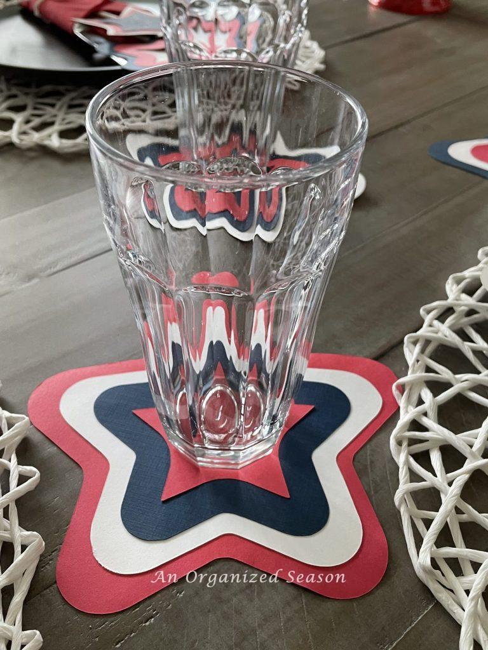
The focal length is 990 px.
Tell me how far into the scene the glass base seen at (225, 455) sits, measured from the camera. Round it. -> The depth is 41 centimetres.
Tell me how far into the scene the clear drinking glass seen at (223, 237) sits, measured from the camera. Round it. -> The depth is 37 centimetres.
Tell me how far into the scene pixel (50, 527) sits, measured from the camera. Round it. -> The depth is 38 centimetres.
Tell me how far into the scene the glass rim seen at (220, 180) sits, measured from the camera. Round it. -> The depth is 33 centimetres.
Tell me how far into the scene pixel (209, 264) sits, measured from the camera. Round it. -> The depth is 37 centimetres.
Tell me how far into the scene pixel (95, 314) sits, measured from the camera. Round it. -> The depth is 48 centimetres.
